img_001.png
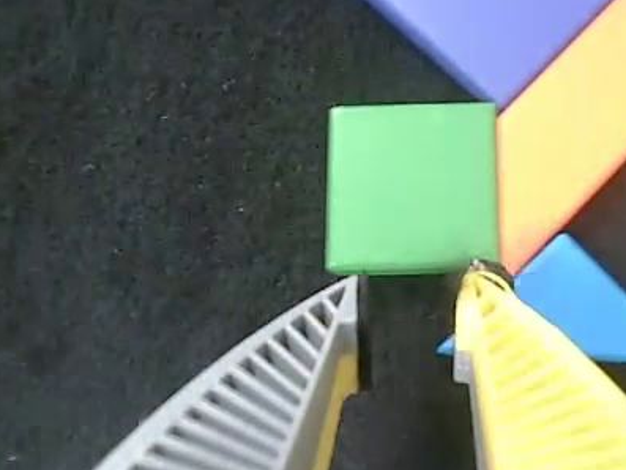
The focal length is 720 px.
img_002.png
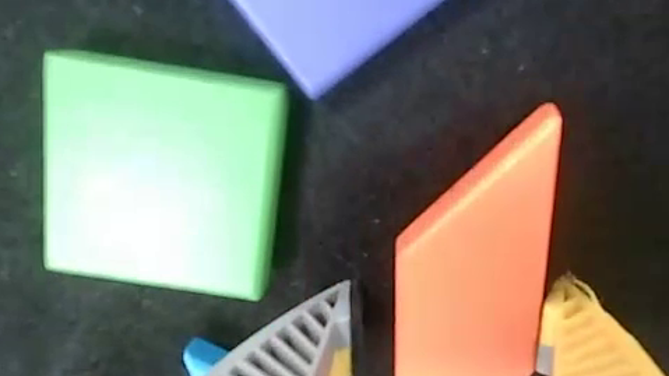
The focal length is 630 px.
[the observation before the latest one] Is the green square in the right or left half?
Right.
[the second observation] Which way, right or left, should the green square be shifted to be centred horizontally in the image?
Right.
